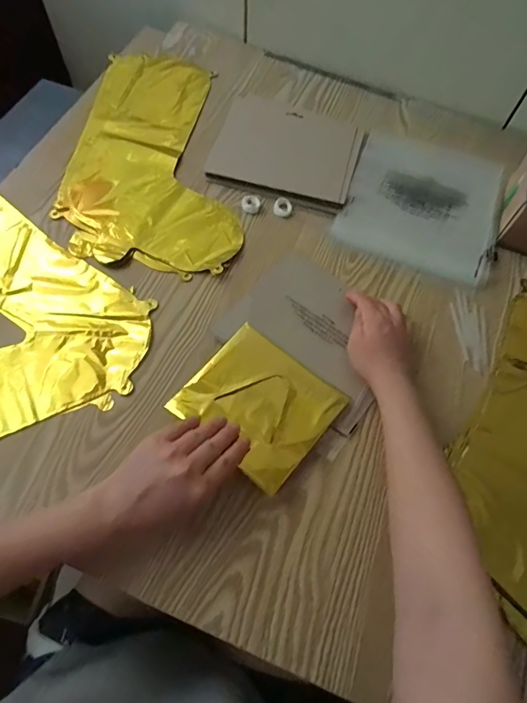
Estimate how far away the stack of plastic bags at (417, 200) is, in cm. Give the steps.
Endpoints: (349, 187), (497, 230)
True size ≈ 21.7 cm
Apparent size = √((497 − 349)² + (230 − 187)²) = 154 px
Focal length ≈ 420 px
Depth = focal length × true size ÷ apparent size = 420 × 21.7 ÷ 154 = 59.2 cm
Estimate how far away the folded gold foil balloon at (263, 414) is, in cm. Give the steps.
Endpoints: (206, 362), (310, 451)
True size ≈ 14.3 cm
Apparent size = √((310 − 206)² + (451 − 362)²) = 137 px
Depth = focal length × true size ÷ apparent size = 420 × 14.3 ÷ 137 = 43.8 cm
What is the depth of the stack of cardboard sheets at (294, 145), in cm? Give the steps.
Endpoints: (219, 132), (354, 170)
True size ≈ 20.7 cm
Apparent size = √((354 − 219)² + (170 − 132)²) = 140 px
Depth = focal length × true size ÷ apparent size = 420 × 20.7 ÷ 140 = 62.1 cm
